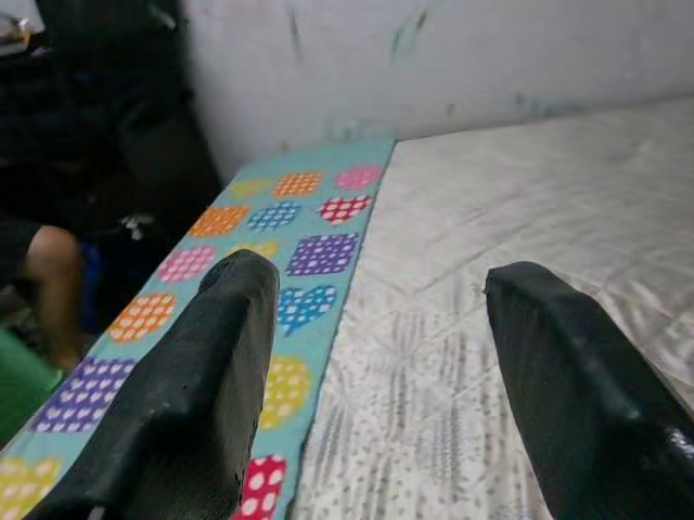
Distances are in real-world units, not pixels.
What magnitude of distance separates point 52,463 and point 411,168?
933mm

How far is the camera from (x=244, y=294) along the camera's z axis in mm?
79

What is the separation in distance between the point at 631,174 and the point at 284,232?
72.9 centimetres

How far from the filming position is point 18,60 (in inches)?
40.09

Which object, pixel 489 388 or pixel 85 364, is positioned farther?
pixel 85 364

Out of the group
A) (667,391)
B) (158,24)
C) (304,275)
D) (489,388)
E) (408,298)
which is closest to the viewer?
(667,391)

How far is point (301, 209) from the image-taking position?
107.5 cm

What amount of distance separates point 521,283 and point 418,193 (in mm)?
953

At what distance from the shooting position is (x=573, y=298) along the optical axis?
7.8 cm

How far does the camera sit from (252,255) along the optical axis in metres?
0.100

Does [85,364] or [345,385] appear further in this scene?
[85,364]

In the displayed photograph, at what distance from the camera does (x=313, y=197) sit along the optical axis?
1.111m

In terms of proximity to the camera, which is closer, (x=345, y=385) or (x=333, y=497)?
(x=333, y=497)

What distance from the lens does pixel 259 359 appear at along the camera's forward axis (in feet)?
0.284

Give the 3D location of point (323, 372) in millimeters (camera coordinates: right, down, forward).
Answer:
(-33, 167, 638)

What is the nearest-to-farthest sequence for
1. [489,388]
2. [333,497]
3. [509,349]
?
[509,349] < [333,497] < [489,388]

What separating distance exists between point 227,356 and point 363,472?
1.619 ft

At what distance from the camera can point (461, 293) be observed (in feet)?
2.320

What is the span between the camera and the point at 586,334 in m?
0.068

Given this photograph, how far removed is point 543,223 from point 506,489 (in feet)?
1.677

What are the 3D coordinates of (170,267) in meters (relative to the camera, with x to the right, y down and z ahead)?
(-0.394, 0.024, 0.992)

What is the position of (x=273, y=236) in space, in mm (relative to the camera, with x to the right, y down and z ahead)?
(-164, -44, 997)

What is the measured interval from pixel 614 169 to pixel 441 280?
1.567ft
